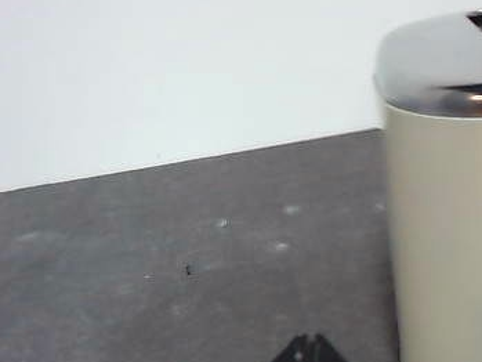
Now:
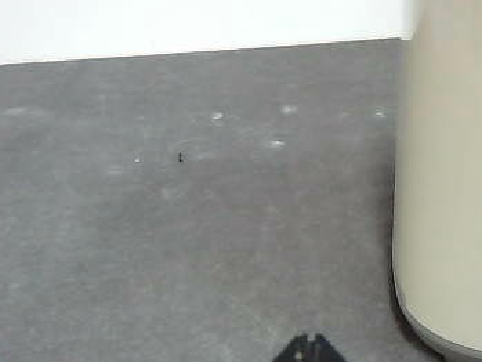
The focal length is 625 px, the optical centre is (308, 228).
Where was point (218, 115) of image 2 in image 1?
[224, 222]
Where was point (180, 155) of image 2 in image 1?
[188, 268]
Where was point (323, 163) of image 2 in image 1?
[328, 264]
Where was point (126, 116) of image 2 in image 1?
[135, 232]
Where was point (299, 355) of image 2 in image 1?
on the gripper
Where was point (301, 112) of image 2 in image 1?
[304, 211]
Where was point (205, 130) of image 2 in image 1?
[211, 239]
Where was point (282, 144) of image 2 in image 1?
[286, 247]
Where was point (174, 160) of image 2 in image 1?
[183, 274]
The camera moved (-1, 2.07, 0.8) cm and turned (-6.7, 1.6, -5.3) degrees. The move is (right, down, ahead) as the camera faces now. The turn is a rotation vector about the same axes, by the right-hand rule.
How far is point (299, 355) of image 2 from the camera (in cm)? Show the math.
Same point in image 1: it moves with the camera, so can't triangulate
Depth ≈ 11.8 cm
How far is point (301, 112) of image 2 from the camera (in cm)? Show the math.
Same point in image 1: (304, 211)
Lens distortion: small
Corrected for the turn = (304, 211) rotated by (6.7, -1.6, 5.3) degrees = (291, 136)
Parallax in y = 136 − 112 = 24 px
Pixels from centre = 136 − 228 = -92 px
Depth = (focal length × move down − pixels from centre × move ahead) / parallax = (625 × 2.07 − (-92) × 0.8) / 24 = (1293.75 − (-73.6)) / 24 = 1367.35 / 24 = 57.0 cm
